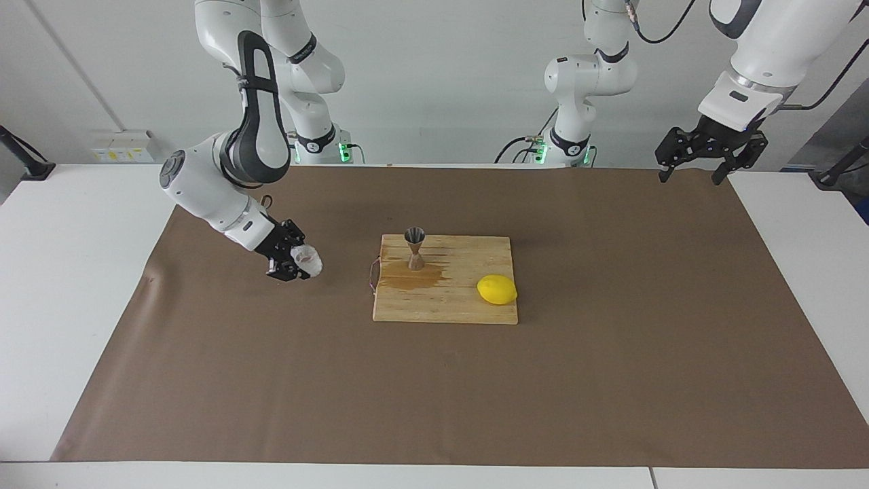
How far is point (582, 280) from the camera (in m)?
1.02
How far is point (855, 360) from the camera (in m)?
0.92
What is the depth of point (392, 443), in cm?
80.3
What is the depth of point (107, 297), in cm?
97.8
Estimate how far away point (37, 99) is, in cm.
173.6
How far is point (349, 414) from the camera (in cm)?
83.2
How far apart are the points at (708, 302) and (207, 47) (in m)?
1.19
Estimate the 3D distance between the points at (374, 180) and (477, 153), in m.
0.94
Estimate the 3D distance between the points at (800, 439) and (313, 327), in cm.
102.2
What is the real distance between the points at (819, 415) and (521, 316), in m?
0.62
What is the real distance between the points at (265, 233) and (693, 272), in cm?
100.0
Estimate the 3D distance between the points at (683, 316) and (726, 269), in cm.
20.3
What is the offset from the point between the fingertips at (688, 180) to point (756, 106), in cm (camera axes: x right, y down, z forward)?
-3.3, -6.3, -19.8
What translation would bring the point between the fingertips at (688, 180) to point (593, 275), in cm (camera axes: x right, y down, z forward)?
-5.2, 18.9, 29.8
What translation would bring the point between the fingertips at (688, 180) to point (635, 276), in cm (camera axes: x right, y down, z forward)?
5.2, 19.0, 29.8
